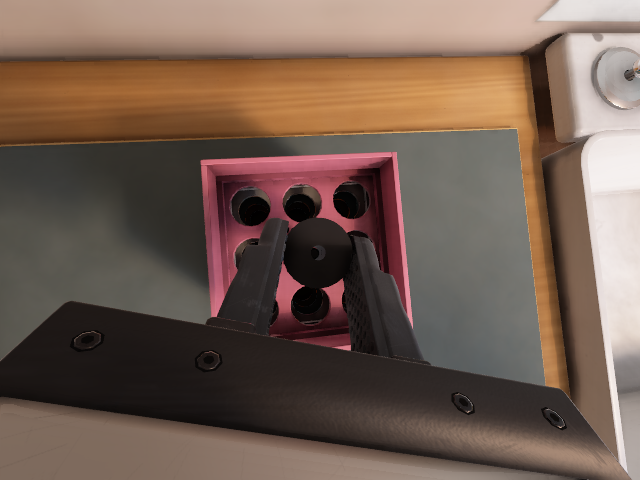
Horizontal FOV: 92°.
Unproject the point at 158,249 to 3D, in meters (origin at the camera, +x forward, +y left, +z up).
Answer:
(0.293, 0.154, -0.009)

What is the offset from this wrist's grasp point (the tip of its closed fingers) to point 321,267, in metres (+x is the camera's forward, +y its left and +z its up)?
(-0.014, -0.002, -0.010)

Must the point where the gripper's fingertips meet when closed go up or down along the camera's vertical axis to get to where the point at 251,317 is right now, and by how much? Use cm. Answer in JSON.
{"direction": "down", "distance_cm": 1.9}

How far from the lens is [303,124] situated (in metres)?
0.326

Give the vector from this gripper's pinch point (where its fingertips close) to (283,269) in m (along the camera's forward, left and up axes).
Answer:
(0.045, 0.022, -0.016)

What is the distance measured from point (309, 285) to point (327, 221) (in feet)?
0.099

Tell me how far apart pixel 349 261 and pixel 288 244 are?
29 mm

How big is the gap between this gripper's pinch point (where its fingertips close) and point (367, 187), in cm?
7.5

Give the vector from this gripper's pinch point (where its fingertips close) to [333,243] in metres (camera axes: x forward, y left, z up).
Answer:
(-0.013, -0.008, 0.001)

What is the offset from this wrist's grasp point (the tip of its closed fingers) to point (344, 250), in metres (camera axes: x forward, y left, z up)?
(-0.012, -0.013, -0.002)

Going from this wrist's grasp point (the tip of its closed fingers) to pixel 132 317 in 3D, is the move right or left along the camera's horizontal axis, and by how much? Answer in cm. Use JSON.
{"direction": "left", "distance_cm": 3.5}

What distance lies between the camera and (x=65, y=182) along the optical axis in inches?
11.22

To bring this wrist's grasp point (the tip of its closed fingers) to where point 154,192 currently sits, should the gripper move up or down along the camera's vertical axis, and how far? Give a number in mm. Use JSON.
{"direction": "up", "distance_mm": 48}

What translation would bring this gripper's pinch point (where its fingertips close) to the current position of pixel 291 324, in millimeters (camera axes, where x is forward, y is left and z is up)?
(44, 17, -51)

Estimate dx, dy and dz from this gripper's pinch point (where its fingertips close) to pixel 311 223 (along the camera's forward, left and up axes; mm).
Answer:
(-13, 2, 10)

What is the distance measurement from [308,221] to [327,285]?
30 mm

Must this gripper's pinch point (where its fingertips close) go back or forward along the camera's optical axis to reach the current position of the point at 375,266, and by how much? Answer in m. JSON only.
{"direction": "back", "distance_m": 0.025}

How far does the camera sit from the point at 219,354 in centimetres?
5.7

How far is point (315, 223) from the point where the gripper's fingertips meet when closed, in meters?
0.017

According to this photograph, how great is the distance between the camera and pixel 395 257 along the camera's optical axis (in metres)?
0.189
